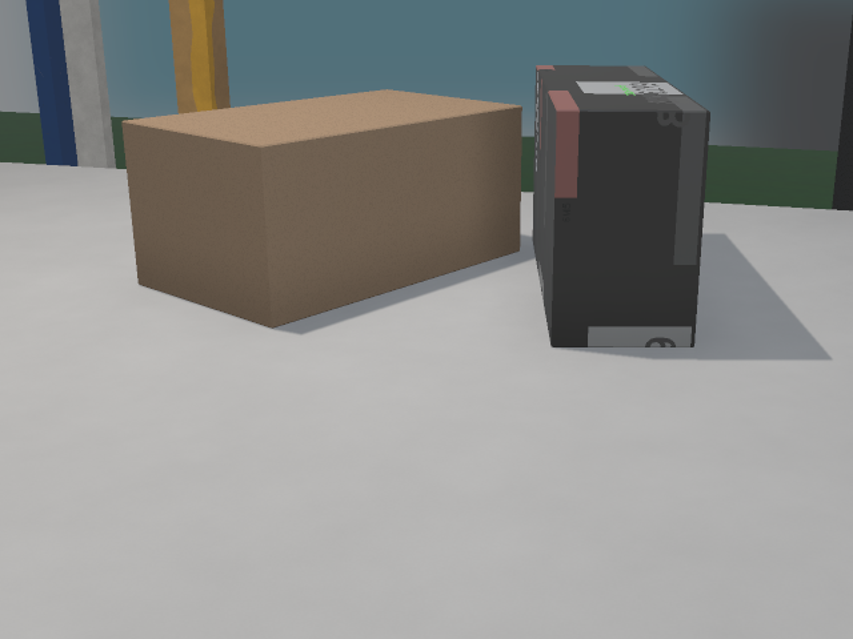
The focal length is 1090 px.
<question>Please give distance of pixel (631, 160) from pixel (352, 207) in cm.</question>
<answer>16</answer>
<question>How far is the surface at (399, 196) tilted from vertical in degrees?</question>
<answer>0</answer>
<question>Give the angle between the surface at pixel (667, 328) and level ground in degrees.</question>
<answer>90</answer>
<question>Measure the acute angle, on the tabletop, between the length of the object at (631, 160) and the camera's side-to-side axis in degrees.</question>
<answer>87</answer>
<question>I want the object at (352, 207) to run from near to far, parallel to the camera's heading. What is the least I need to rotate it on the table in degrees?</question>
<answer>43</answer>
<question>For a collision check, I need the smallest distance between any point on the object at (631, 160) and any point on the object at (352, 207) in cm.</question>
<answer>1</answer>
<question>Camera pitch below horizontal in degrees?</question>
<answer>19</answer>
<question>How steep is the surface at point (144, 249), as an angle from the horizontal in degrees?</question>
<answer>90</answer>
